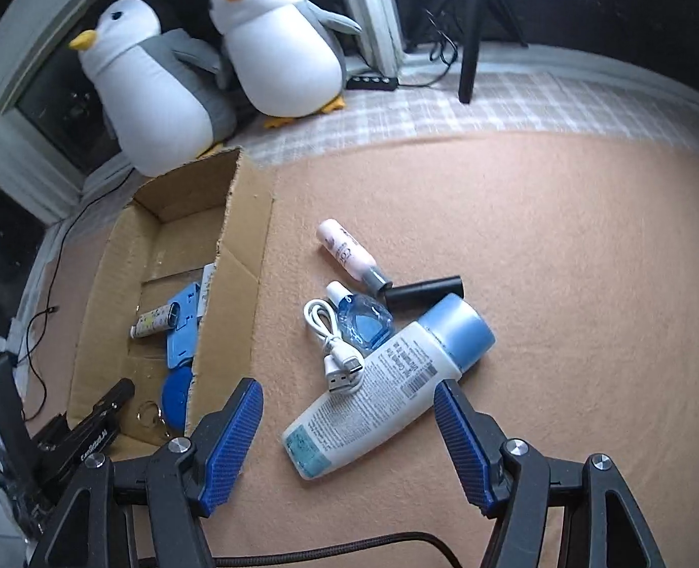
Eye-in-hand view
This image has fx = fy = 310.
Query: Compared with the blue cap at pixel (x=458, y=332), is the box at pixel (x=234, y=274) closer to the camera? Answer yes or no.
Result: No.
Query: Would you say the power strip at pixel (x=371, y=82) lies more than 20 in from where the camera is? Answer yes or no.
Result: No.
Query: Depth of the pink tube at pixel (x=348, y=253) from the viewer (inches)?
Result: Approximately 8.6 in.
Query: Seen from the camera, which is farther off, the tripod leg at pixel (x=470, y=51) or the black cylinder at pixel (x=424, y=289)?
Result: The tripod leg.
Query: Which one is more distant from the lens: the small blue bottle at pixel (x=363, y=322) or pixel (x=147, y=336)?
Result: Pixel (x=147, y=336).
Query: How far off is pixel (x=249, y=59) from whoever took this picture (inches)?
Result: Approximately 10.4 in.
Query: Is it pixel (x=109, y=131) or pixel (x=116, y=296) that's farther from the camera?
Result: Pixel (x=109, y=131).
